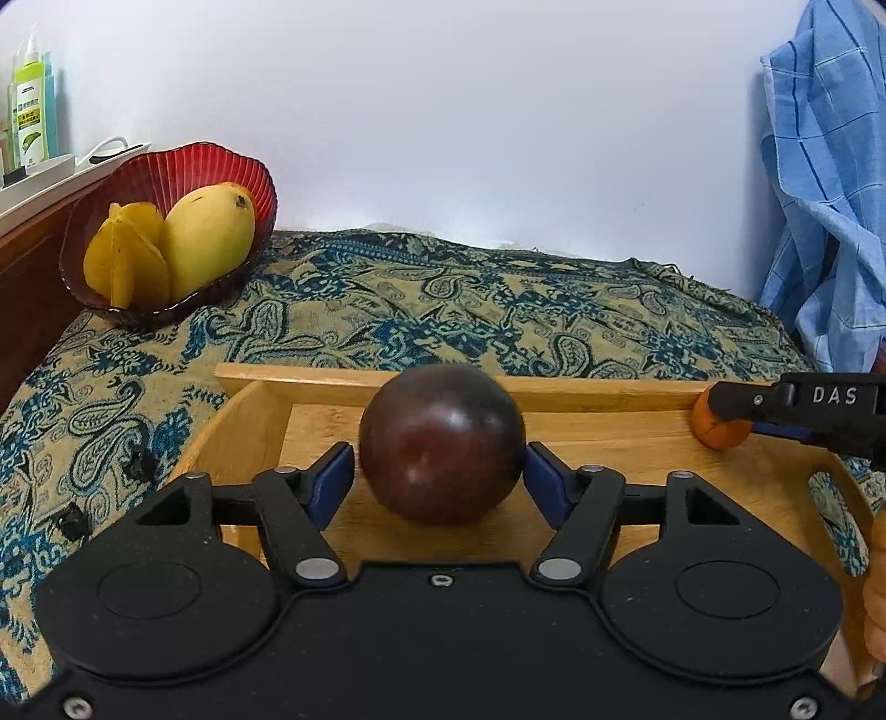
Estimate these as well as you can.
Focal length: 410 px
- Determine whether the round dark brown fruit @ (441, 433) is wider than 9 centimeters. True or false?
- False.
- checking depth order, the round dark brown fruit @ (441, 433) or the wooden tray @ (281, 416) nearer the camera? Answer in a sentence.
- In the comparison between the round dark brown fruit @ (441, 433) and the wooden tray @ (281, 416), the closer to the camera is the round dark brown fruit.
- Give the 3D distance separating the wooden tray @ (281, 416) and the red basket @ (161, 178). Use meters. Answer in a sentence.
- Between the wooden tray @ (281, 416) and the red basket @ (161, 178), the distance is 0.337 meters.
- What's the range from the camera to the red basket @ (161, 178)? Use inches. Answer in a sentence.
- Along the camera's viewing axis, the red basket @ (161, 178) is 13.3 inches out.
